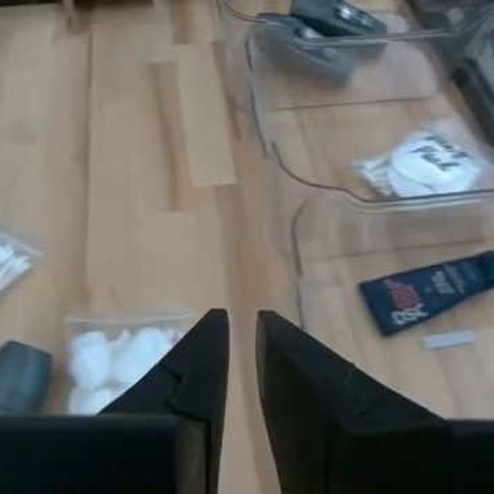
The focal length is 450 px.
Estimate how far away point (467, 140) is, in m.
0.420
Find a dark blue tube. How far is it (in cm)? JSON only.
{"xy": [410, 295], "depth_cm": 33.3}
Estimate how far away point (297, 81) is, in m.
0.472
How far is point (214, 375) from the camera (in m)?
0.071
